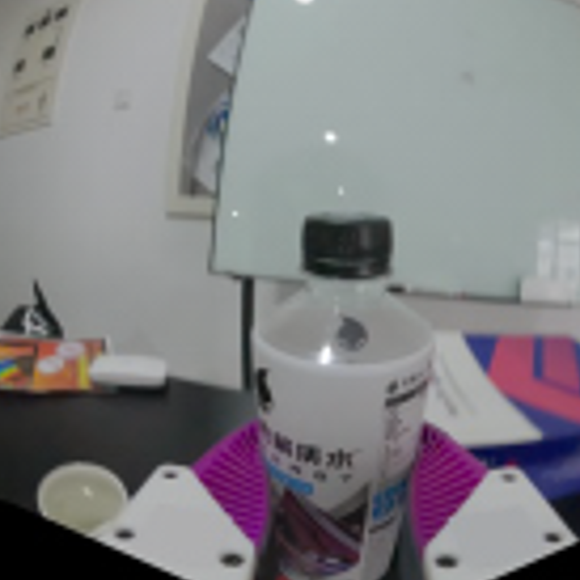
**Question:** Let me know the depth of the spot at pixel (40, 222).
**Answer:** about 1.430 meters

**Question:** depth check: the spot at pixel (442, 302) vs the spot at pixel (467, 120), which is farther
**Answer:** the spot at pixel (442, 302)

**Question:** Estimate the camera's range to the spot at pixel (522, 277).
**Answer:** about 0.717 meters

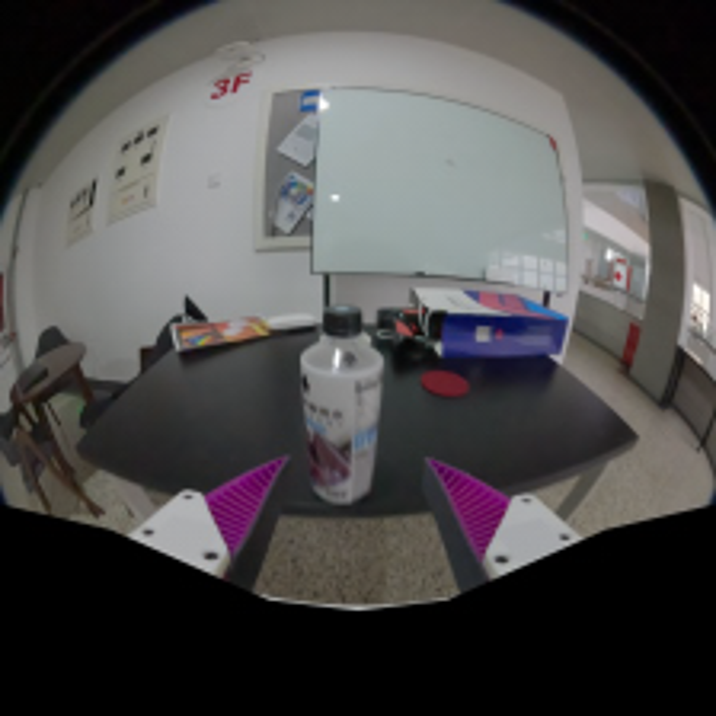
**Question:** Let me know the depth of the spot at pixel (426, 433).
**Answer:** about 0.366 meters

**Question:** depth check: the spot at pixel (164, 238) vs the spot at pixel (439, 228), which is farther
**Answer:** the spot at pixel (164, 238)

**Question:** Estimate the camera's range to the spot at pixel (554, 365).
**Answer:** about 0.579 meters

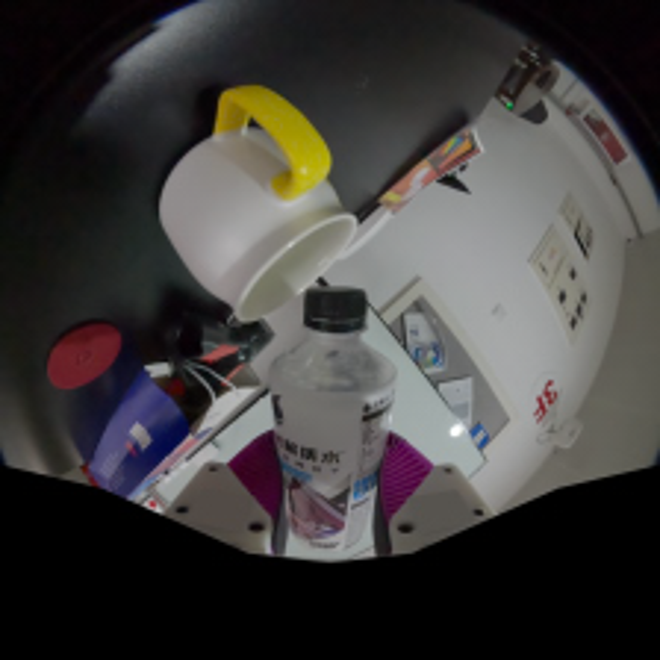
**Question:** Let me know the depth of the spot at pixel (528, 340).
**Answer:** about 1.227 meters

**Question:** depth check: the spot at pixel (508, 449) vs the spot at pixel (248, 137), which is farther
**Answer:** the spot at pixel (508, 449)

**Question:** Estimate the camera's range to the spot at pixel (405, 157).
**Answer:** about 0.294 meters

